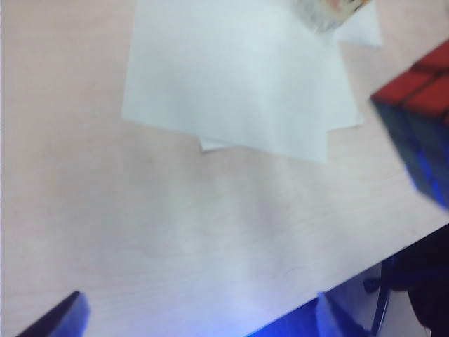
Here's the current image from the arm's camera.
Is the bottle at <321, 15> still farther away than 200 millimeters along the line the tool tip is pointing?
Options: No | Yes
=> Yes
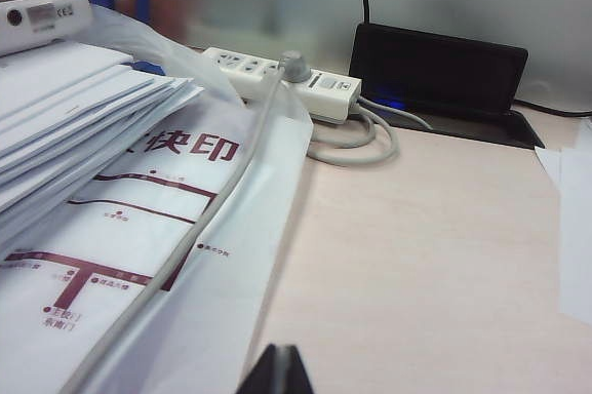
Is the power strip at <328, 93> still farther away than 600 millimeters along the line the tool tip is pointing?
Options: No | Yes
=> No
